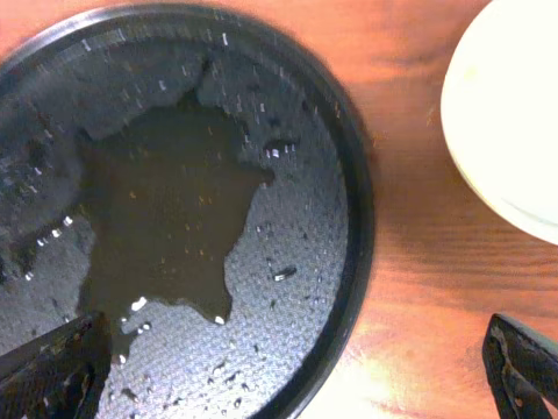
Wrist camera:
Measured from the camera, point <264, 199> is 10.8 inches away.
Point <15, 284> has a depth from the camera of 11.4 inches.
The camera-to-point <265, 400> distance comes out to 9.5 inches.
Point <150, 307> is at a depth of 10.6 inches.
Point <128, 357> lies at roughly 10.4 inches from the camera.
